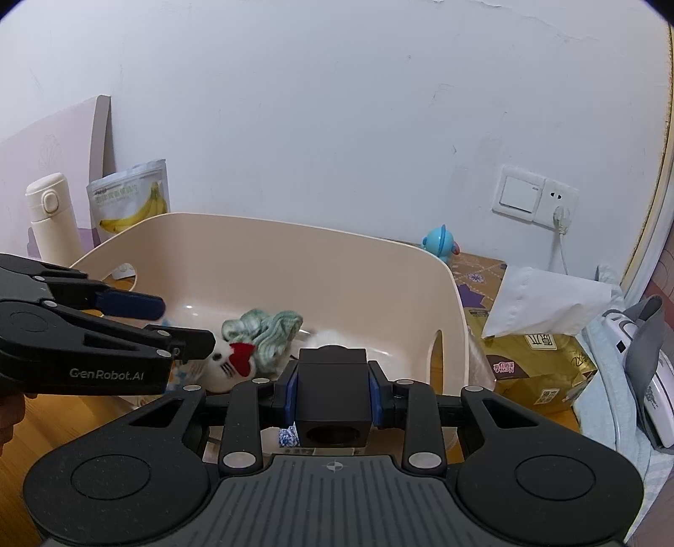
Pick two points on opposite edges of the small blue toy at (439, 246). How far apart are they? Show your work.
Real span ≈ 5.0 cm
Edges: (431, 230), (447, 259)
Span in the image = √((447 - 431)² + (259 - 230)²) = 33 px
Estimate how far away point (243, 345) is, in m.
0.249
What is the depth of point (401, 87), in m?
0.406
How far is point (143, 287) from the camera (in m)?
0.289
